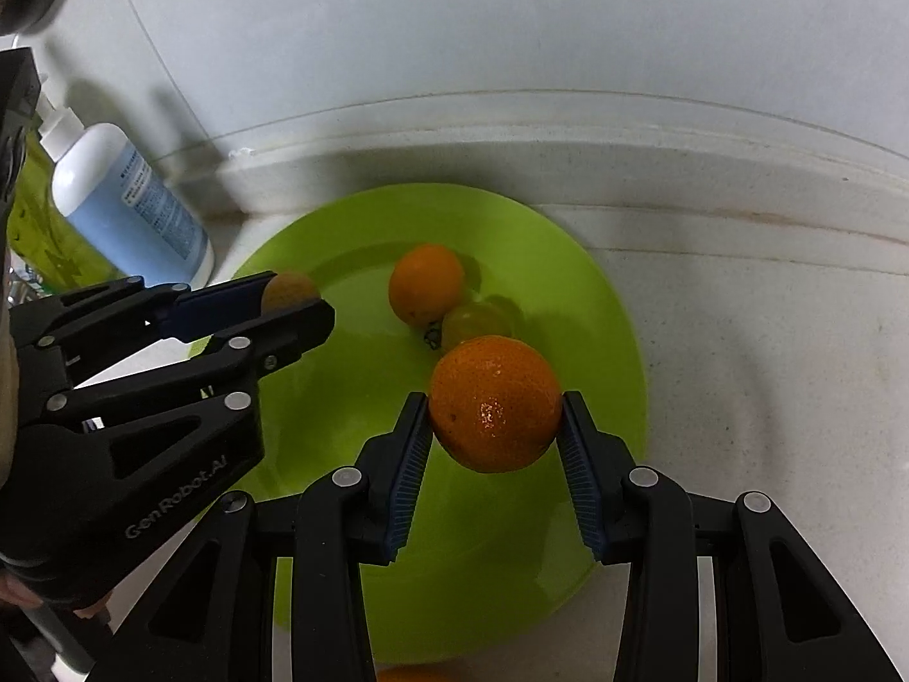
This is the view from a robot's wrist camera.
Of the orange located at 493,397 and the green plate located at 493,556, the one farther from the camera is the green plate.
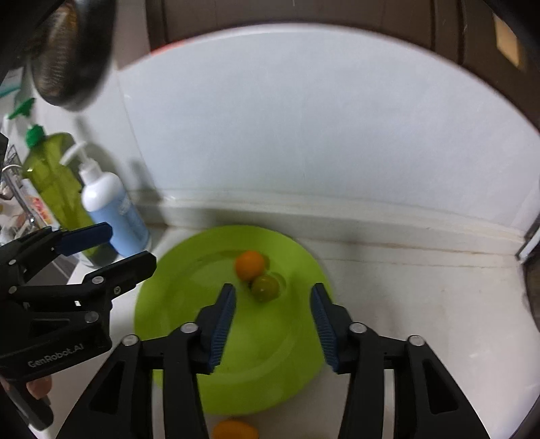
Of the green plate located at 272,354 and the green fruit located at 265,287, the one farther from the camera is the green fruit.
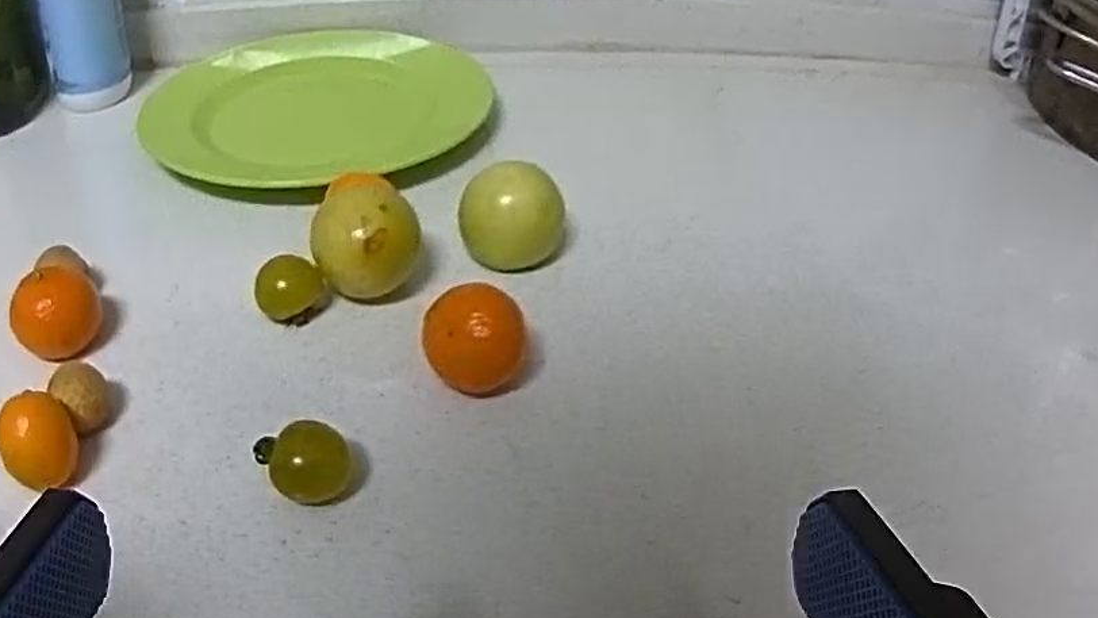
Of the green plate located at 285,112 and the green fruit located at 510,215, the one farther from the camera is the green plate.
